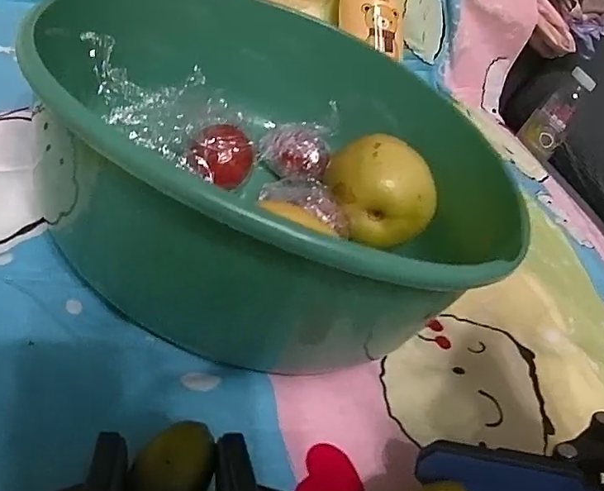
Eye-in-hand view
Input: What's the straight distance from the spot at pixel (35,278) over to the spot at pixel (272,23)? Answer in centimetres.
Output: I get 18.7 centimetres.
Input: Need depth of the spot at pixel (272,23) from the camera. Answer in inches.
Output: Its depth is about 10.3 inches.
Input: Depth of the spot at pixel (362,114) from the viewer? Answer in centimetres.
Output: Depth: 27.9 centimetres.
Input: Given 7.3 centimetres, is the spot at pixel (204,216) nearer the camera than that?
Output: no
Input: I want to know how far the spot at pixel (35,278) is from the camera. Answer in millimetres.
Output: Somewhere near 156 millimetres.
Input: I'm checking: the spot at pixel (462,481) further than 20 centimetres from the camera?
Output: no
